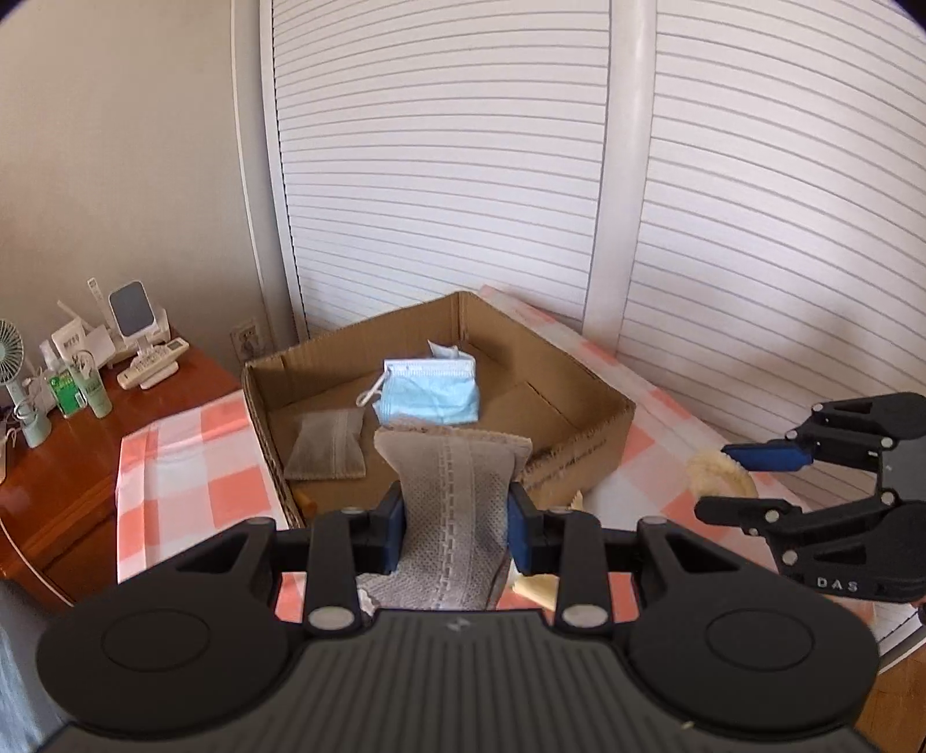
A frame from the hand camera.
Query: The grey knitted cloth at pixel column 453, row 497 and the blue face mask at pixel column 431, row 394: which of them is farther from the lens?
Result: The blue face mask
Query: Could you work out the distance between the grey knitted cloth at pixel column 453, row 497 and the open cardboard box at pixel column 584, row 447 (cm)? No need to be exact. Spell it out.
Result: Seventeen centimetres
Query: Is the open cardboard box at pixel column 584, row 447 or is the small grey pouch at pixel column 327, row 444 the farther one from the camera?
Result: The small grey pouch
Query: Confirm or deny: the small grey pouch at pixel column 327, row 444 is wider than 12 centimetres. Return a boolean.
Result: False
